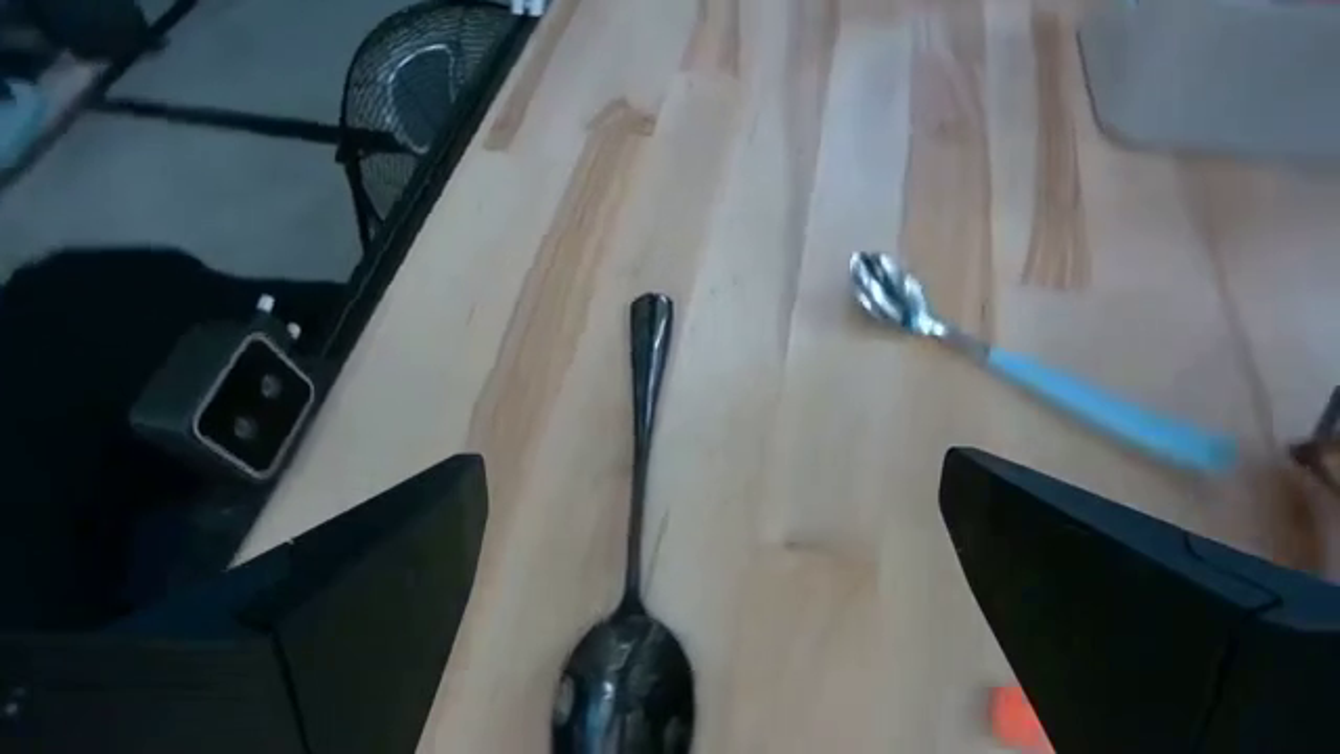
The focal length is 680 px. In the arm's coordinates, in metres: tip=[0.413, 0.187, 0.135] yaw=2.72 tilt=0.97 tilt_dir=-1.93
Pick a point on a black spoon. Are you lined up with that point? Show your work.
Black spoon: at (624, 688)
Going straight down, the gripper lands at: (740, 670)
Gap right in the image ≈ -0.034 m
Gap up in the image ≈ -0.009 m
Image right, in the arm's axes = (cos(yaw), sin(yaw)) = (cos(2.72), sin(2.72)) = (-0.912, 0.409)
Image up, in the arm's axes = (-sin(yaw), cos(yaw)) = (-0.409, -0.912)
Move = gap right × image right + gap up × image up = -0.034 × (-0.912, 0.409) + (-0.009) × (-0.409, -0.912) = (0.035, -0.006) m
Target = tip + move = (0.413, 0.187) + (0.035, -0.006) = (0.448, 0.181) m
Length of the move = √(0.035² + (-0.006)²) = 0.036 m
Lined up (within 0.02 m)? 0.036 ≥ 0.02, so no
